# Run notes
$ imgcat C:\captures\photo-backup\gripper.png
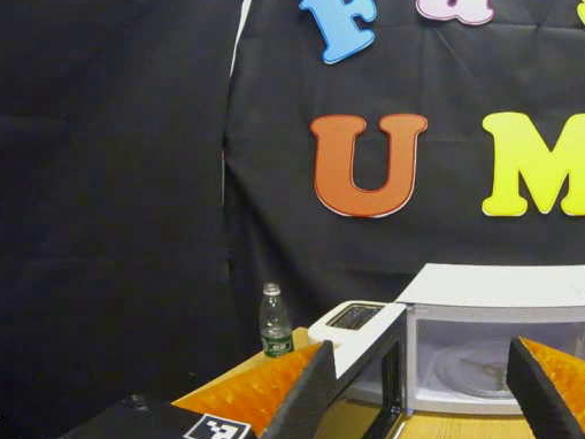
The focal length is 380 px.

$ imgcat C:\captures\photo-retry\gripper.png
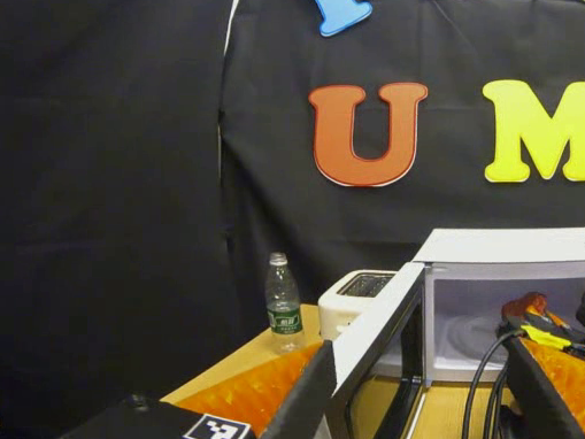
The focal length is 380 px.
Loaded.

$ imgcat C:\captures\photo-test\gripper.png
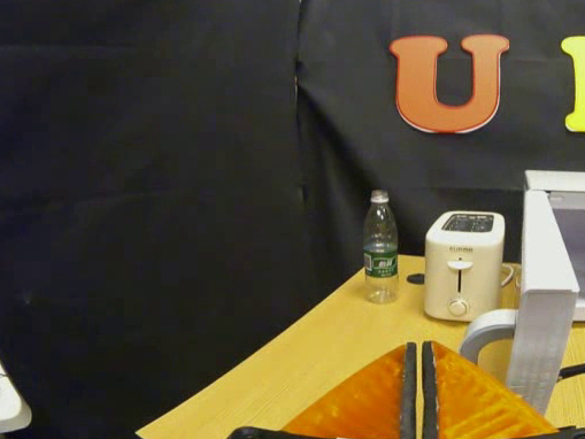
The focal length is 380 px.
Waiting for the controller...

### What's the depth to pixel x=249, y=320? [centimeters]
92.4

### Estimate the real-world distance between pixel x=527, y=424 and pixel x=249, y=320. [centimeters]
89.9

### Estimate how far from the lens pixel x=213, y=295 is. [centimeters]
85.1

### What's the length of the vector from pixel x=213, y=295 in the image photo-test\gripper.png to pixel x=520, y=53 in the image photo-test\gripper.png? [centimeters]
99.4

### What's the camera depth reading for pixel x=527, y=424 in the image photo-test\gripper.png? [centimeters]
7.1

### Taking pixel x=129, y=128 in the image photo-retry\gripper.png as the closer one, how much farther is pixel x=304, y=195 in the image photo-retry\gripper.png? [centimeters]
14.3

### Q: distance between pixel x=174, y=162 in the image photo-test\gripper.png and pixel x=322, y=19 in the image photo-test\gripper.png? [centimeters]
57.8

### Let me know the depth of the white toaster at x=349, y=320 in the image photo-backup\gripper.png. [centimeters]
58.6

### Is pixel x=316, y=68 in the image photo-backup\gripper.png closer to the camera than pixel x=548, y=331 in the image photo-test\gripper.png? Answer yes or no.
no

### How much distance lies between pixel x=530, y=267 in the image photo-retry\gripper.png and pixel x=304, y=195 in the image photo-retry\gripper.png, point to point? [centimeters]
62.2

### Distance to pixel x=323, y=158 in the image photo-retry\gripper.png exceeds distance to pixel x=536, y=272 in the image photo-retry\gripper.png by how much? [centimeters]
53.4

